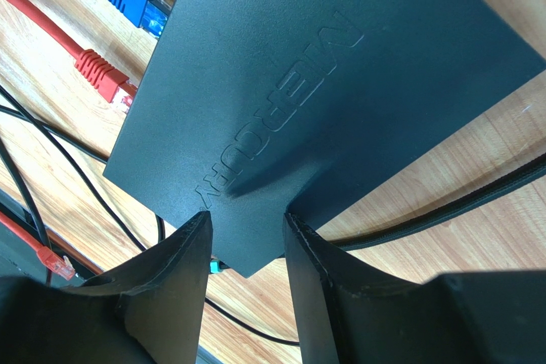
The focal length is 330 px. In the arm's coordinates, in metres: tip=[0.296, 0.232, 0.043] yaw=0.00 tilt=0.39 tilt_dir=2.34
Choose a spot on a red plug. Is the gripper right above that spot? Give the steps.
Red plug: pixel (105, 70)
Where the gripper would land: (254, 209)
Offset right in the image ≈ -0.073 m
Offset up in the image ≈ 0.057 m
Image right, in the arm's axes = (cos(yaw), sin(yaw)) = (cos(0.00), sin(0.00)) = (1.000, 0.000)
Image up, in the arm's axes = (-sin(yaw), cos(yaw)) = (0.000, 1.000)
Move = offset right × image right + offset up × image up = -0.073 × (1.000, 0.000) + 0.057 × (0.000, 1.000) = (-0.073, 0.057) m
Target = tip + move = (0.296, 0.232) + (-0.073, 0.057) = (0.223, 0.289) m
Distance to move = √((-0.073)² + 0.057²) = 0.093 m
Lined up (within 0.02 m)? 0.093 ≥ 0.02, so no
